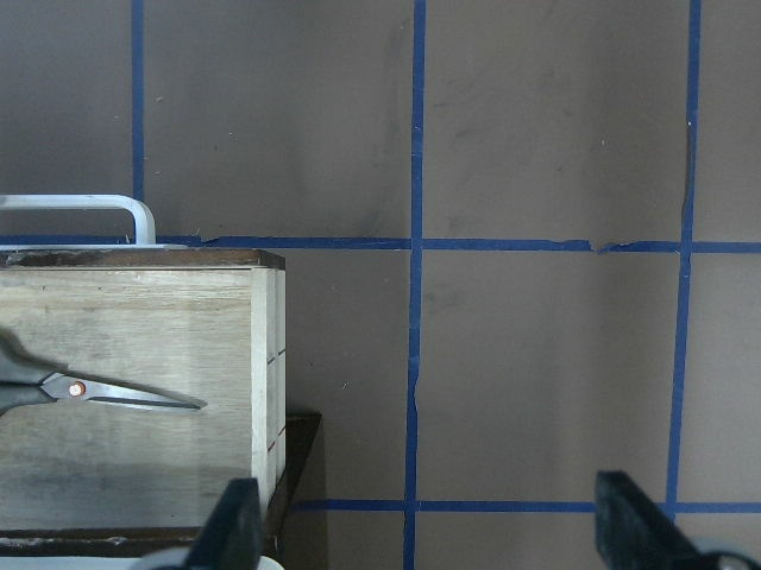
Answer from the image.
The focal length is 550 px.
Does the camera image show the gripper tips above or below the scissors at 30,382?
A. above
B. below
B.
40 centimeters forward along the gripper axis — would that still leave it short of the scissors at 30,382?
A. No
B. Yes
A.
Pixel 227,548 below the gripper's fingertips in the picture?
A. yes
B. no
A.
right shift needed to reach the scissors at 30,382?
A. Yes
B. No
B.
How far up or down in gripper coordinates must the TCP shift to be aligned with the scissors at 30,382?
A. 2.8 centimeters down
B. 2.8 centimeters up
A.
